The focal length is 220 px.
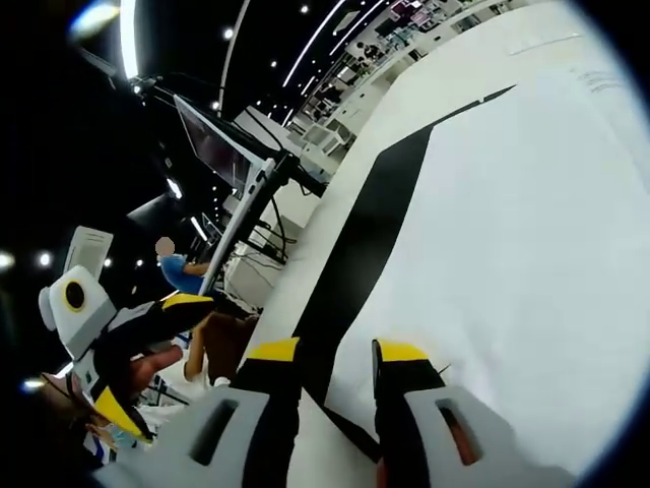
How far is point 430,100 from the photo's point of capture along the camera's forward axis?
265 millimetres

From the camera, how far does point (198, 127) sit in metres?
0.310

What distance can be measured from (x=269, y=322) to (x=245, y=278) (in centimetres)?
130.9

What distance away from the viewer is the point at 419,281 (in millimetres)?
122

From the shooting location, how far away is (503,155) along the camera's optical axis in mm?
102

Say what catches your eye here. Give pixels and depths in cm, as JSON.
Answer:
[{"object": "page", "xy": [486, 225], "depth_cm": 9.7}, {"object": "black cover", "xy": [356, 244], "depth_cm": 21.8}]

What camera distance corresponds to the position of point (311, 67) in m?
3.905

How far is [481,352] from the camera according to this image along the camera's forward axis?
0.217ft

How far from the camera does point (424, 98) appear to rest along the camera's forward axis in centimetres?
29.1

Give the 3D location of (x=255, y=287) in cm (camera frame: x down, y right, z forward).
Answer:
(28.6, -58.3, 153.2)

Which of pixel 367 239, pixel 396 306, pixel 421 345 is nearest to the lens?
pixel 421 345

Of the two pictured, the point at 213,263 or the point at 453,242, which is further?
the point at 213,263

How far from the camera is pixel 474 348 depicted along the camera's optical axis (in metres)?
0.070

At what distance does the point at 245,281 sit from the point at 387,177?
58.70 inches

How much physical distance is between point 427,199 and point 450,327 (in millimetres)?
106

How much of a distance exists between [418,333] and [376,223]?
127 millimetres

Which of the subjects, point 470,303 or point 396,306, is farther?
point 396,306

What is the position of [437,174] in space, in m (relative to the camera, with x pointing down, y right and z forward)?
(-0.064, 0.089, 0.161)
